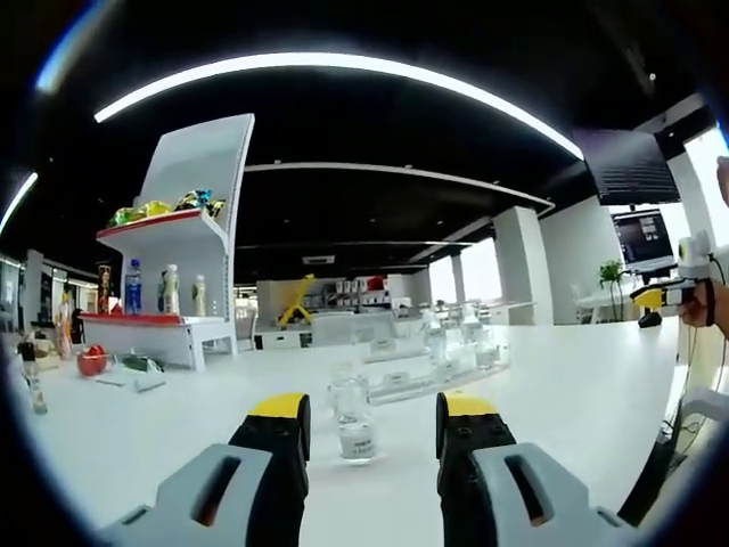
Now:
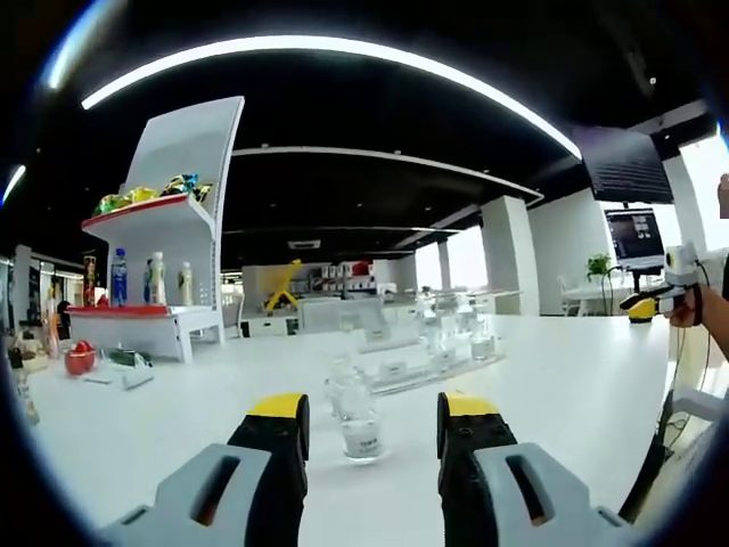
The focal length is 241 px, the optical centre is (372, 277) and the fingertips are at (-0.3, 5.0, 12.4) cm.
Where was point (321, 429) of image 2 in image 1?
[324, 432]
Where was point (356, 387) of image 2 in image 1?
[351, 388]
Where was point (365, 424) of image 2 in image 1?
[360, 427]
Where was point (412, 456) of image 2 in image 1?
[411, 460]
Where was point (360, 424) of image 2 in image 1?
[356, 426]
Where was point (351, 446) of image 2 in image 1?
[346, 447]
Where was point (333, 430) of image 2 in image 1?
[333, 432]
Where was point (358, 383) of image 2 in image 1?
[353, 385]
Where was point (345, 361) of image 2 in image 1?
[347, 368]
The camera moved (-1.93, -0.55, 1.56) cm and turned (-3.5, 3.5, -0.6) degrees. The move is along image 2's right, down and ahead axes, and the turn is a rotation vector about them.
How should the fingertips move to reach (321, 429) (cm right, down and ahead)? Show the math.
Same point in image 1: (324, 432)
Lens distortion: too large to triangulate
Estimated depth ≈ 26.5 cm
Right of the camera ≈ -6.6 cm
Down from the camera ≈ 19.8 cm
Offset = (right, down, depth) - fingertips = (-6.6, 19.8, 26.5) - (-0.3, 5.0, 12.4) = (-6.3, 14.8, 14.1) cm
Between the fingers? no
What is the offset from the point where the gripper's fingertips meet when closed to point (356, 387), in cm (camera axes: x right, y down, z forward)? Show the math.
Same point in image 1: (351, 388)
Lens distortion: small
With the camera's turn undone = (351, 388) rotated by (3.5, -3.5, 0.6) degrees = (336, 371)
Parallax in x = 336 - 356 = -20 px
Pixels from centre = 336 - 372 = -36 px
Depth = (focal length * move right - pixels from centre * move ahead) / parallax = (241 * (-1.93) - (-36) * 1.56) / (-20) = (-465.13 - (-56.16)) / (-20) = -408.97 / (-20) = 20.4 cm
Right of the camera ≈ -1.5 cm
Down from the camera ≈ 10.0 cm
Offset = (right, down, depth) - fingertips = (-1.5, 10.0, 20.4) - (-0.3, 5.0, 12.4) = (-1.2, 5.0, 8.0) cm
Between the fingers? no
